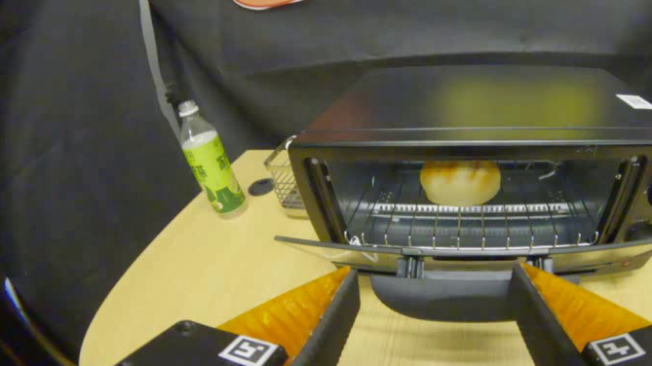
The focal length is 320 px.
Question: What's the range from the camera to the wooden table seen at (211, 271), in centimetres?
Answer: About 41.0 cm.

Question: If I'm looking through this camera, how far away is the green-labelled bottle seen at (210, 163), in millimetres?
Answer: About 450 mm.

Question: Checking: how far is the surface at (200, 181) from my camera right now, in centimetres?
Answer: About 46.8 cm.

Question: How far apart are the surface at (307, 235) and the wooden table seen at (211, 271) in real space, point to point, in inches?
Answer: About 6.0 in.

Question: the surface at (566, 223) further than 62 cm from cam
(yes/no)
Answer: No.

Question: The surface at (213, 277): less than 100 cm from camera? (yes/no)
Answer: Yes.

